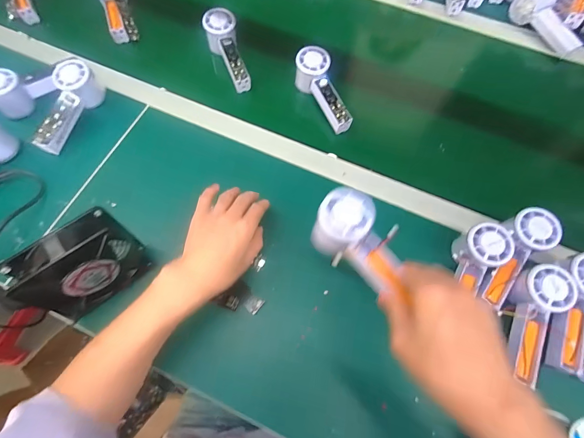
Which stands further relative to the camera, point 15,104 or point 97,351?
point 15,104

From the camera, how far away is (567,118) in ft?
2.855

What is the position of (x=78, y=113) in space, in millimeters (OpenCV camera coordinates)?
(-360, -179, 522)

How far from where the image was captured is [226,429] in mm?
523

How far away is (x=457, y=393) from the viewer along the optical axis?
23.3cm

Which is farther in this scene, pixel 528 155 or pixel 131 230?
pixel 528 155

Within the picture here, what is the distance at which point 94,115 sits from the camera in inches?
21.68

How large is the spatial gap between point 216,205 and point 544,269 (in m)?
0.420

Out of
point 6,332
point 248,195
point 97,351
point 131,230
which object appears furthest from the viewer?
point 6,332

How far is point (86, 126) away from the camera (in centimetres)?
54.7

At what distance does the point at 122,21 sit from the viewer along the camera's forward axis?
1.952 feet

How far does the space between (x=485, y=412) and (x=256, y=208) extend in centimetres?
29.7

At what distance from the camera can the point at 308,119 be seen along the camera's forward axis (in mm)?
630

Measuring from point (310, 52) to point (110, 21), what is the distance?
0.396 meters

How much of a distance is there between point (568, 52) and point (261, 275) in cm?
72.5

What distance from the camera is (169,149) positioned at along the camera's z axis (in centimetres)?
53.2

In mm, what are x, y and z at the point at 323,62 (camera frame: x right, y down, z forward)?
(51, -265, 536)

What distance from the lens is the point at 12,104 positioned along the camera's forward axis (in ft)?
1.717

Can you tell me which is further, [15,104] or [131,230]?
[15,104]

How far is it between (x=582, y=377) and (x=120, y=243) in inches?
24.11

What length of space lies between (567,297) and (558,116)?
0.735 meters

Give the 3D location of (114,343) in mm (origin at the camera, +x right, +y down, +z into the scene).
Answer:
(-181, 126, 322)

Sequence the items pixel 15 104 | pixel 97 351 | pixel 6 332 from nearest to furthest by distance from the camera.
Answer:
pixel 97 351 < pixel 15 104 < pixel 6 332
